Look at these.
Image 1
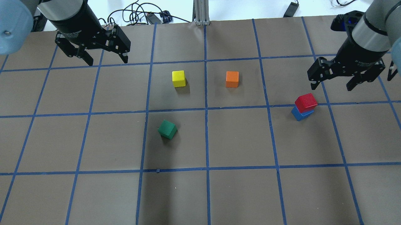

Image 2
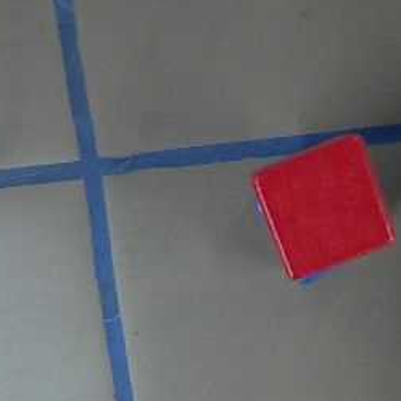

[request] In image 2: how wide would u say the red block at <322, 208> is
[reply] 4.9 cm
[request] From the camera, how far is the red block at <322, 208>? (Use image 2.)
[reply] 31.8 cm
